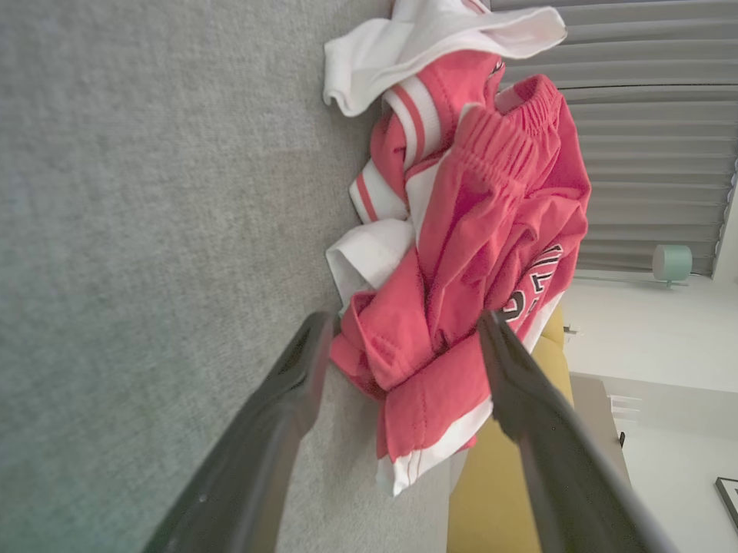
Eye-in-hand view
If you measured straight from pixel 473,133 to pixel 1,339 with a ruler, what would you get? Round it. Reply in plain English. Taking depth into account, pixel 473,133 and pixel 1,339 are 5 inches apart.
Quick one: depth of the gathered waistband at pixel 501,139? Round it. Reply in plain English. The z-distance from the camera to the gathered waistband at pixel 501,139 is 5 inches.
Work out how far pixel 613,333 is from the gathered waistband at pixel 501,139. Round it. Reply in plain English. Taking depth into account, pixel 613,333 and the gathered waistband at pixel 501,139 are 100 inches apart.
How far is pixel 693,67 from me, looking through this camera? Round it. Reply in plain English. From the look of it, pixel 693,67 is 103 inches from the camera.
